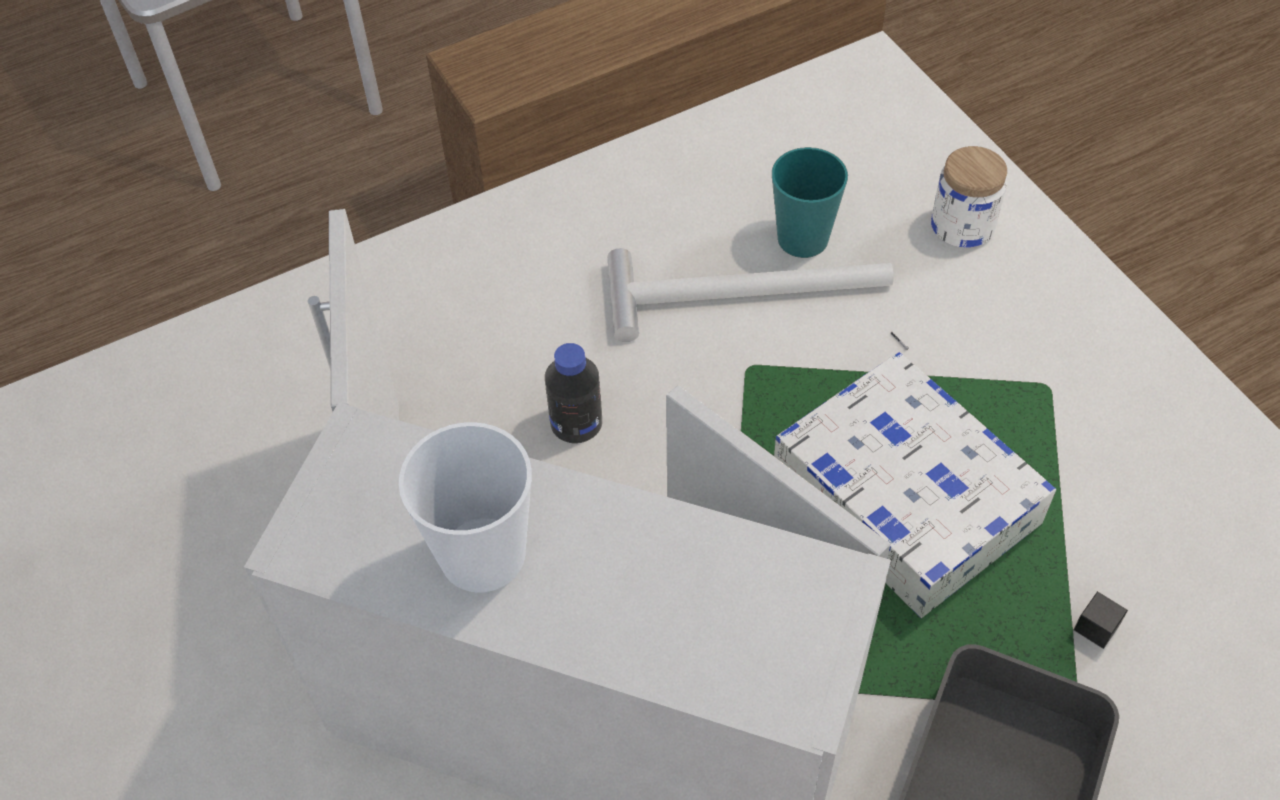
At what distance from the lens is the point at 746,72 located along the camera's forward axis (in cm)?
264.8

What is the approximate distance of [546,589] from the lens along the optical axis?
1027mm

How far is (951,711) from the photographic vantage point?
1277mm

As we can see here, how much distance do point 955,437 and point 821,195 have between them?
35.4 centimetres

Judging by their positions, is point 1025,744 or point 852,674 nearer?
point 852,674

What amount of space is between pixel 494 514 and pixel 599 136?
1623mm

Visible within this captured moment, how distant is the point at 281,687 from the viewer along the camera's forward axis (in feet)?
4.30

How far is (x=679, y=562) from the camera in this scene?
1.04m

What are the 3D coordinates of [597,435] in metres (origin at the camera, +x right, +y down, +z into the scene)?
(-0.043, 0.036, 1.463)

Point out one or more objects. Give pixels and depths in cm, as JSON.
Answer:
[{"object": "hammer", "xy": [724, 287], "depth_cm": 154.5}, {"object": "cup", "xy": [469, 497], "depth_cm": 103.8}]

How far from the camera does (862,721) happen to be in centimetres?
127.8

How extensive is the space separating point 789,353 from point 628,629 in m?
0.58

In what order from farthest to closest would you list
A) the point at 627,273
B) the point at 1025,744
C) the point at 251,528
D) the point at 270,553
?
the point at 627,273
the point at 251,528
the point at 1025,744
the point at 270,553

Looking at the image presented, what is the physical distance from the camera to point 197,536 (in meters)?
1.41

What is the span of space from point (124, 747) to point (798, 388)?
2.401ft

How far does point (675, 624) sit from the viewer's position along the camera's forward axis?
3.309ft

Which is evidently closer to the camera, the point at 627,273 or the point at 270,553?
the point at 270,553

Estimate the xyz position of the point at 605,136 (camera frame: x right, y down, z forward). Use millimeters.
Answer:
(-62, -474, 2585)
